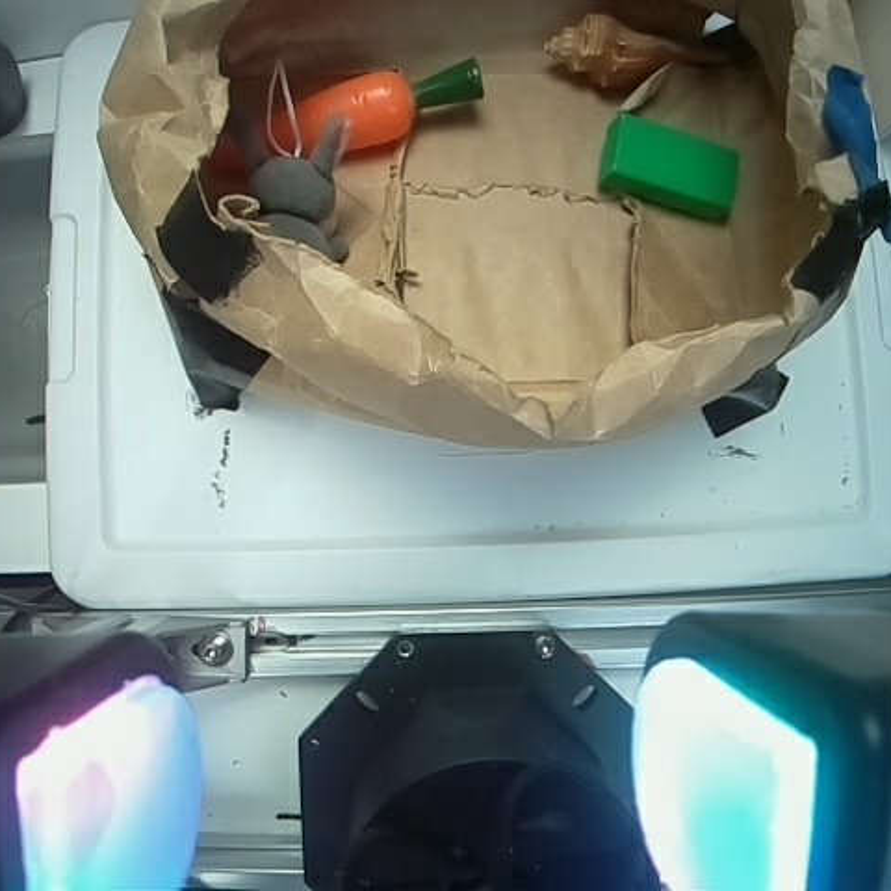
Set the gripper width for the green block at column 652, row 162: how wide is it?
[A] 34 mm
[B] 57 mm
[A]
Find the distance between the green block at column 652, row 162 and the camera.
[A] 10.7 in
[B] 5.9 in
[A]
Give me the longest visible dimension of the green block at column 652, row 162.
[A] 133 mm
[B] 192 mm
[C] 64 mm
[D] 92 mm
[C]
